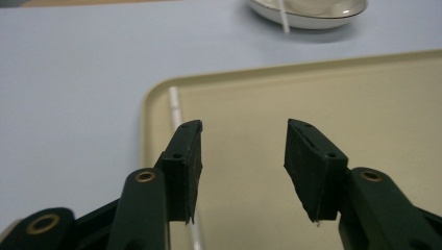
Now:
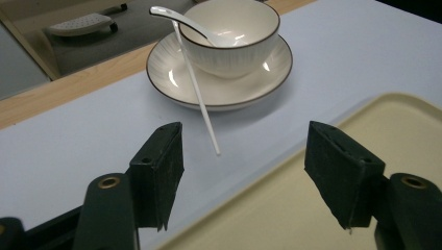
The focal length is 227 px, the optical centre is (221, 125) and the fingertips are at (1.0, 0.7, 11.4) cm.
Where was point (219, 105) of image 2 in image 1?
[296, 14]
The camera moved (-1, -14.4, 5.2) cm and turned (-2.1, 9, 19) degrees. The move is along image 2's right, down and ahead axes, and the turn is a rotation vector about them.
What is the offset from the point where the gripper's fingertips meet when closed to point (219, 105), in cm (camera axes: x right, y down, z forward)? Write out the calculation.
Same point in image 1: (296, 14)
Lens distortion: small
Corrected for the turn = (296, 14) rotated by (2.1, -9, -19) degrees = (219, -6)
Shift in y = -6 - 105 = -111 px
Pixels from centre = -6 - 125 = -131 px
Depth = (focal length * move down - pixels from centre * move ahead) / shift = (227 * (-14.4) - (-131) * 5.2) / (-111) = (-3268.8 - (-681.2)) / (-111) = -2587.6 / (-111) = 23.3 cm
Right of the camera = (x - centre x) * depth / focal length = (219 - 221) * 23.3 / 227 = -0.2 cm
Down from the camera = (y - centre y) * depth / focal length = (105 - 125) * 23.3 / 227 = -2.1 cm
From the fingertips = (right, down, depth) - fingertips = (-0.2, -2.1, 23.3) - (1.0, 0.7, 11.4) = (-1.2, -2.8, 11.9) cm
If I closed now, would that point be between the fingertips? no
